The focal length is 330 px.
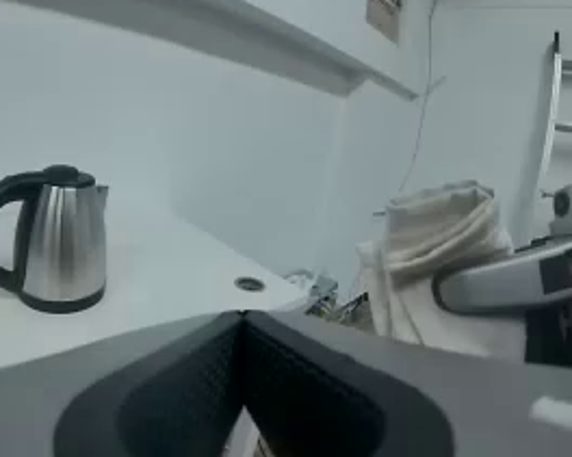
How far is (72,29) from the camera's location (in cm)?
60.3

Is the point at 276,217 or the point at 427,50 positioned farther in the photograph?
the point at 427,50

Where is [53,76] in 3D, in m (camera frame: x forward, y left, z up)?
(0.623, 0.572, 0.353)

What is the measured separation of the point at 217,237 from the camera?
1.239 m

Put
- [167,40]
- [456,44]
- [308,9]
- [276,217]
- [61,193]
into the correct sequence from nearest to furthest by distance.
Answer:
[61,193]
[167,40]
[308,9]
[276,217]
[456,44]

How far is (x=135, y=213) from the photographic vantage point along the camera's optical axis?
0.941 meters

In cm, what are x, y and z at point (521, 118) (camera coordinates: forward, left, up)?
(155.0, -131.3, 54.8)

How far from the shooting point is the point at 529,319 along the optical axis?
18.6 cm

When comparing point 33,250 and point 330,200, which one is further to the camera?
point 330,200

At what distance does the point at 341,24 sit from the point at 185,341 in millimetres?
1318

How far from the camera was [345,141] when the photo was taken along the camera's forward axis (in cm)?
161.6

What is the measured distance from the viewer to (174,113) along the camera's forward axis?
35.76 inches

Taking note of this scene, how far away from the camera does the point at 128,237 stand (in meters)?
0.767

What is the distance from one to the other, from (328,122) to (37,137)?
3.900ft

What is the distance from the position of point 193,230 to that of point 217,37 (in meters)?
0.617

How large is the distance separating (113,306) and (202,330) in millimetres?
494

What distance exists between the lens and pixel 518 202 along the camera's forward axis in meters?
1.649

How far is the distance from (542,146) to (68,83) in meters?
2.127

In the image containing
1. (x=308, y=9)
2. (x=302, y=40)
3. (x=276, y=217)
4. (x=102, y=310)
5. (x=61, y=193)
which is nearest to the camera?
(x=61, y=193)

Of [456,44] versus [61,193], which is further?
[456,44]

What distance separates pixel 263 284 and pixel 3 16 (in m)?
0.863

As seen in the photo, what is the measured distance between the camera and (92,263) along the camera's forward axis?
46.6 centimetres

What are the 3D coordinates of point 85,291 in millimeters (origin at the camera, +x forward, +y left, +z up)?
(467, 310, -110)
